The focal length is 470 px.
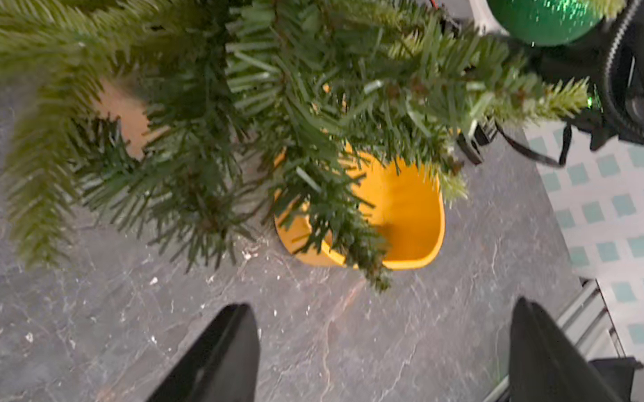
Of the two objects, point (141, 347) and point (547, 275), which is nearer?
point (141, 347)

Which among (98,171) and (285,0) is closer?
(285,0)

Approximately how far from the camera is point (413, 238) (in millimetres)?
472

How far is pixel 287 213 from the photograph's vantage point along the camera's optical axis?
160 millimetres

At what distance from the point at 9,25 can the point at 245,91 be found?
76 mm

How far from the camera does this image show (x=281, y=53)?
163 mm

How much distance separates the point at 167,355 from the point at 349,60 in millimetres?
256

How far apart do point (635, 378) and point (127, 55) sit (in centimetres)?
53.1

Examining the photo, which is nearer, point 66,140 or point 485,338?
point 66,140

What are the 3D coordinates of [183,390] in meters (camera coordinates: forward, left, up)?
(0.083, 0.021, -0.027)

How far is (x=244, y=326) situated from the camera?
0.099 m

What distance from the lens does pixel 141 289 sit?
34.6 cm

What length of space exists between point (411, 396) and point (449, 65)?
40.3cm

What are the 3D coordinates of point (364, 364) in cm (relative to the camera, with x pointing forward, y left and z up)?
(45.0, -4.2, -13.3)

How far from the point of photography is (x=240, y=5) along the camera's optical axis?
0.185 meters

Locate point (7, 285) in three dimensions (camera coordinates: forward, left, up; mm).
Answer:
(302, 178, -41)

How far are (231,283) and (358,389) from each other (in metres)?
0.149

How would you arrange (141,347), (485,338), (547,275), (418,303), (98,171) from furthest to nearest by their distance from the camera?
(547,275) → (485,338) → (418,303) → (141,347) → (98,171)

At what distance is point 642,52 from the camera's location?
0.893 feet

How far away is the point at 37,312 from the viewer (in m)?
0.310

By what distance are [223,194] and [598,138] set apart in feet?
0.930

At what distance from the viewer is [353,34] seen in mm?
163

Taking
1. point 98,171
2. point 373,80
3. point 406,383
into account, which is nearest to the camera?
point 373,80
